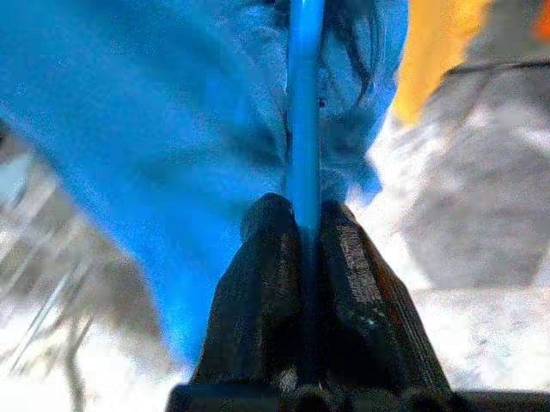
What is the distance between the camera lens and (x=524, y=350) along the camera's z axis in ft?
2.18

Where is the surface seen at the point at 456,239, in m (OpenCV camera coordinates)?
(0.431, 0.090, 0.818)

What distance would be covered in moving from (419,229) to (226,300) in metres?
0.88

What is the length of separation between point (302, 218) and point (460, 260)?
83.3 cm

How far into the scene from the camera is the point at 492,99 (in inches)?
39.59

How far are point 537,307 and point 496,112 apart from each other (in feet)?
1.81

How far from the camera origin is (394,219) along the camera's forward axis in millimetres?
891

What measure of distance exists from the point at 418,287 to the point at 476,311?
11.9cm

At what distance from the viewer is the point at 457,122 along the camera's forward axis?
1.00 metres

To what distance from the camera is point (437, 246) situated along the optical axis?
820 mm

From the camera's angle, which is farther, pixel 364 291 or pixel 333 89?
pixel 333 89

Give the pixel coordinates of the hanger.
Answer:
[304,102]

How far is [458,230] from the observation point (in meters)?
0.83

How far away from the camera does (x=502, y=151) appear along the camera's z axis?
90.6cm

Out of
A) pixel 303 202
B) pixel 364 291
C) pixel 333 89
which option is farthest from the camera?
pixel 333 89

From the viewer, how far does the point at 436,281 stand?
779 mm

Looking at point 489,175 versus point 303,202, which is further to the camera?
point 489,175

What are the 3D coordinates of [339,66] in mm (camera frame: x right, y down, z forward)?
(24, -49, 126)
